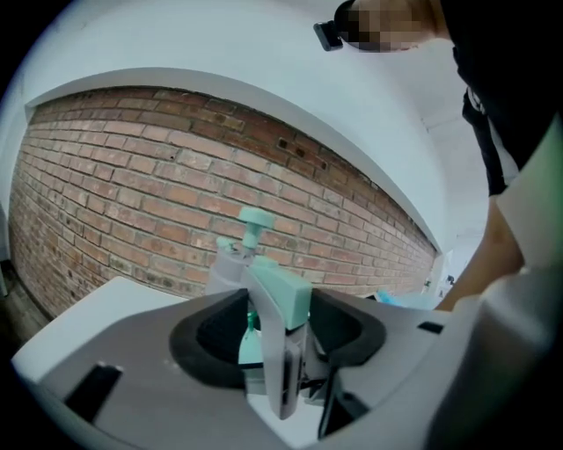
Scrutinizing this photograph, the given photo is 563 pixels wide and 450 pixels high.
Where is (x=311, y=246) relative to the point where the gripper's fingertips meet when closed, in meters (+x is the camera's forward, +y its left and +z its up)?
(0.412, -0.117, -0.031)

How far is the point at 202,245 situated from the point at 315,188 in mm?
457

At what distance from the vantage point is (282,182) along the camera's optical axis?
1.519 feet

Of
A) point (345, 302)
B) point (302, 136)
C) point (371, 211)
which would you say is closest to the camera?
point (345, 302)

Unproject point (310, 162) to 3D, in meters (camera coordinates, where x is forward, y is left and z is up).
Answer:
(0.496, -0.118, 0.255)

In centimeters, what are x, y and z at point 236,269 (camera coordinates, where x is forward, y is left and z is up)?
(11.9, 4.2, -4.2)

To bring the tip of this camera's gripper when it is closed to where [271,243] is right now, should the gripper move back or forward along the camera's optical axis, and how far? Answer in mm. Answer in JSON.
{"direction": "forward", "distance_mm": 351}

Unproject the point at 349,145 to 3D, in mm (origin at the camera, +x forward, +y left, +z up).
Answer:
(409, -251, 292)

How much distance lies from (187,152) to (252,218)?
404 millimetres

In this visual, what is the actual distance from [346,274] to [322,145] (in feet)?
2.038

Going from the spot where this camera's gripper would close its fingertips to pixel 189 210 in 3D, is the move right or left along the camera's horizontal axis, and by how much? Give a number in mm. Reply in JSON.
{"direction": "left", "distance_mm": 289}

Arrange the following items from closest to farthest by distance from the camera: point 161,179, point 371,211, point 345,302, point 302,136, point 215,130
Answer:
1. point 345,302
2. point 161,179
3. point 215,130
4. point 302,136
5. point 371,211

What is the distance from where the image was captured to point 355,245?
2.024 feet

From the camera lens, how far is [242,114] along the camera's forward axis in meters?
0.391

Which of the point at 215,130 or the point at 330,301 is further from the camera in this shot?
the point at 215,130

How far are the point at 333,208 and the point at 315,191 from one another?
119mm

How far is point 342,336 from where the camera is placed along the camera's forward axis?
0.057 meters

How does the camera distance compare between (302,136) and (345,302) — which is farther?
(302,136)

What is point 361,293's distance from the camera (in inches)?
26.71

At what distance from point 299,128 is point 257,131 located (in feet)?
0.499

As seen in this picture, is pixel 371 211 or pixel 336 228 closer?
pixel 336 228

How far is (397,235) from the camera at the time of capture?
78.8cm

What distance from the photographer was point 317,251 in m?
0.533

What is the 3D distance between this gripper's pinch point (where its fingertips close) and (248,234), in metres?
0.074

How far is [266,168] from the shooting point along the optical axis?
1.439ft

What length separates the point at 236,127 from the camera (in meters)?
0.390

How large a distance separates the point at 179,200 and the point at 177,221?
0.215 ft
